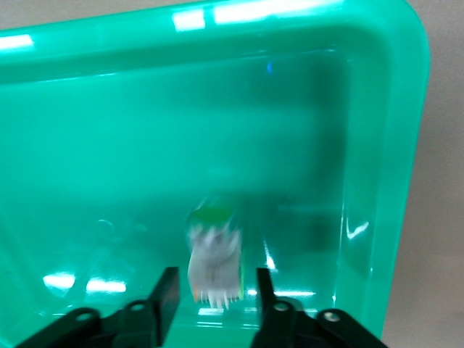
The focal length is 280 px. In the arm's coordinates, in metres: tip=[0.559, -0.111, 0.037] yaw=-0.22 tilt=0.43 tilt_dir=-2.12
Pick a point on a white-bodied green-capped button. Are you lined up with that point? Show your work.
White-bodied green-capped button: pixel (214, 250)
Going straight down, the gripper lands at: (222, 260)
Gap right in the picture ≈ -0.005 m
Gap up in the picture ≈ 0.006 m
Picture right, in the arm's axes = (cos(yaw), sin(yaw)) = (cos(-0.22), sin(-0.22)) = (0.976, -0.218)
Picture up, in the arm's axes = (-sin(yaw), cos(yaw)) = (0.218, 0.976)
Move = gap right × picture right + gap up × picture up = -0.005 × (0.976, -0.218) + 0.006 × (0.218, 0.976) = (-0.004, 0.007) m
Target = tip + move = (0.559, -0.111) + (-0.004, 0.007) = (0.555, -0.104) m
Length of the move = √((-0.004)² + 0.007²) = 0.008 m
Lined up (within 0.02 m)? 0.008 < 0.02, so yes
